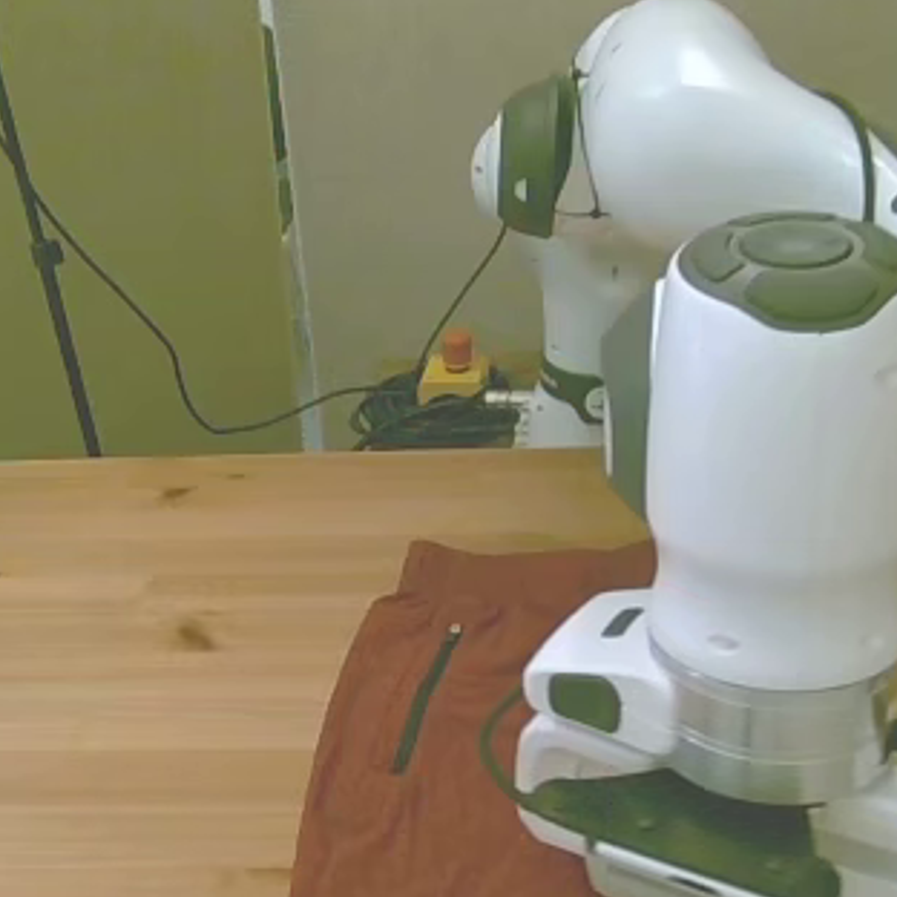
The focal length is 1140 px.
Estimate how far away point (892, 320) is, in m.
0.316
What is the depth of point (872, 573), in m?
0.344
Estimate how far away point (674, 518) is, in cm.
35.8
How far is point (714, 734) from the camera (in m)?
0.376
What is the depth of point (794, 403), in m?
0.319
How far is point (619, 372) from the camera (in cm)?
40.5
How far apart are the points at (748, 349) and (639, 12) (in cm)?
39.1
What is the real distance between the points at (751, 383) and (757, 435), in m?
0.015
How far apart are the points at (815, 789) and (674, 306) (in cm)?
16.4
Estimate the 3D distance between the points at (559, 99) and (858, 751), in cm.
50.8
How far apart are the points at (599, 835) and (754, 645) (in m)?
0.140
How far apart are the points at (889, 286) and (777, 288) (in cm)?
3.1
